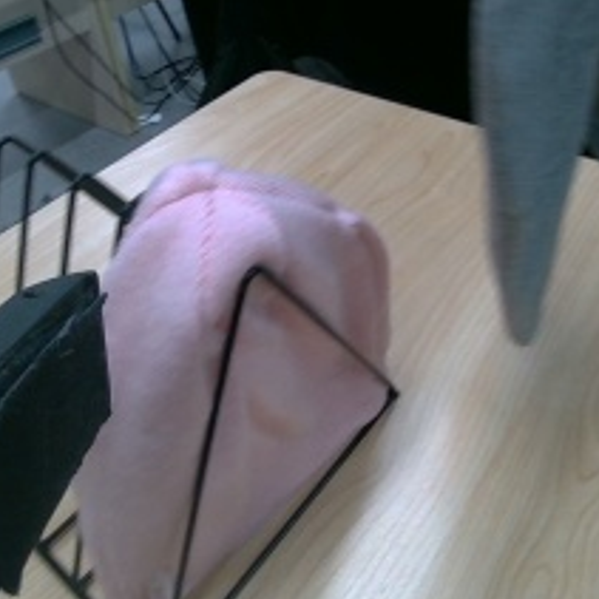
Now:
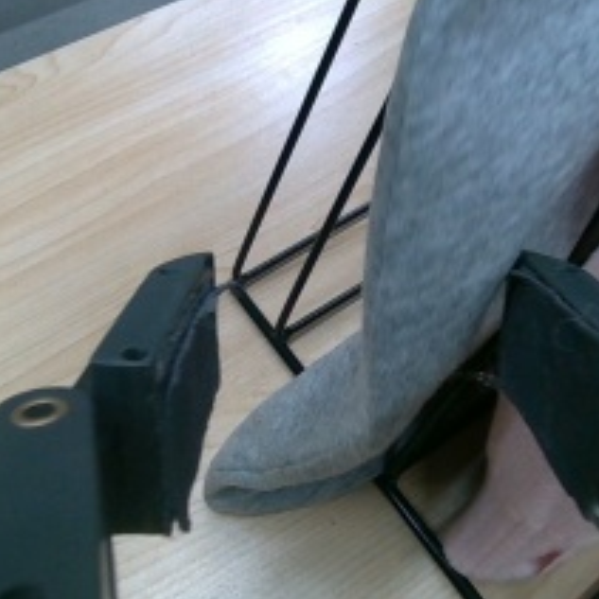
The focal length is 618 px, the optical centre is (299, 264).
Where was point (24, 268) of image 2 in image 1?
out of view
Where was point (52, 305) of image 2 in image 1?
out of view
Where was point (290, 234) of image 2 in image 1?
hidden
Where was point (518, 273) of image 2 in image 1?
on the gripper
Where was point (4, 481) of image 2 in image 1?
on the gripper
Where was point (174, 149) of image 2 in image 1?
out of view
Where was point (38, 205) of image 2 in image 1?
out of view
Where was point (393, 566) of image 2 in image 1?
out of view
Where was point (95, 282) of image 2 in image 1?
out of view
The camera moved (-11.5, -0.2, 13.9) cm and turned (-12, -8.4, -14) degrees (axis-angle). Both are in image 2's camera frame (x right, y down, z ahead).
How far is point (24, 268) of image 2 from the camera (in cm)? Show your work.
Match in image 1: out of view, so can't triangulate
Depth ≈ 25.3 cm
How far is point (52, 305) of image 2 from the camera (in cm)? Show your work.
Match in image 1: out of view, so can't triangulate
Depth ≈ 24.2 cm
